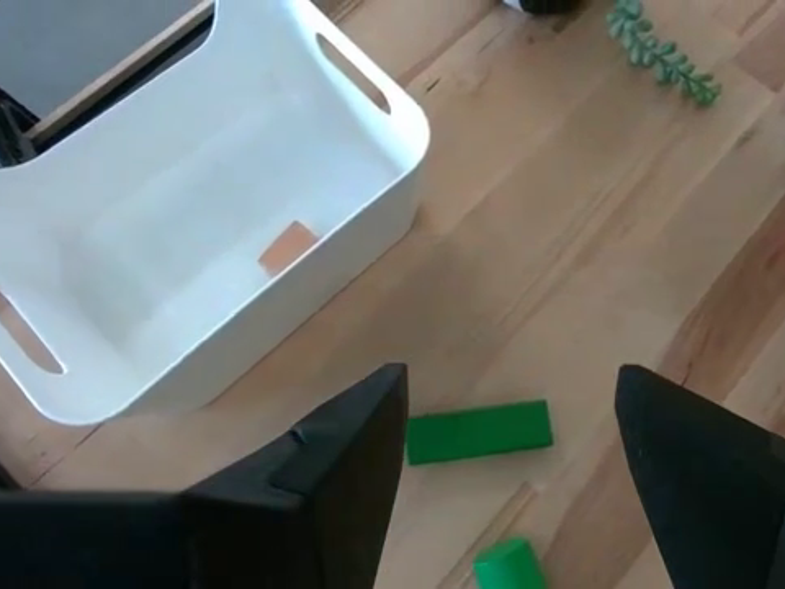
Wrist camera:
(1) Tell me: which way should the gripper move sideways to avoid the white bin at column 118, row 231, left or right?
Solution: Right
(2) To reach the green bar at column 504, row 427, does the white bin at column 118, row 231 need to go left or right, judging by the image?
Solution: Right
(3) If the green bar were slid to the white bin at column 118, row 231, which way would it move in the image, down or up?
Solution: Up
